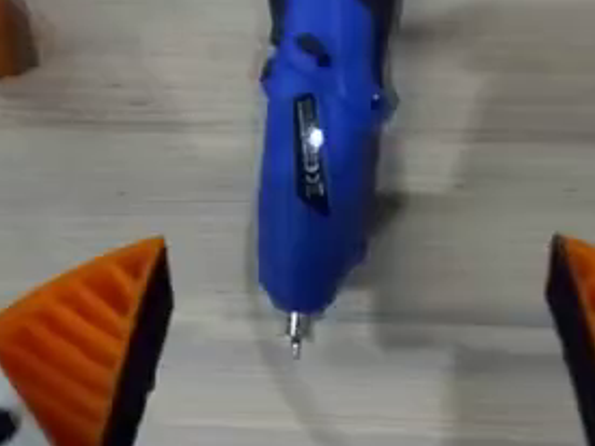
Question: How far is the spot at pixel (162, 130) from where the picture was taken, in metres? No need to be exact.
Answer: About 0.38 metres.

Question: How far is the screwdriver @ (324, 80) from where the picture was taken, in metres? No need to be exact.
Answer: About 0.33 metres.

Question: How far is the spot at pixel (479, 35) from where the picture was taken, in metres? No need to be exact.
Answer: About 0.36 metres.

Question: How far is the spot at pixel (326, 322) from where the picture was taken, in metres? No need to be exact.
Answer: About 0.38 metres.

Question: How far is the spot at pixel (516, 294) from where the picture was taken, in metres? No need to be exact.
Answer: About 0.37 metres.

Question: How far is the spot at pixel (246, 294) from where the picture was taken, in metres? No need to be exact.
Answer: About 0.39 metres.

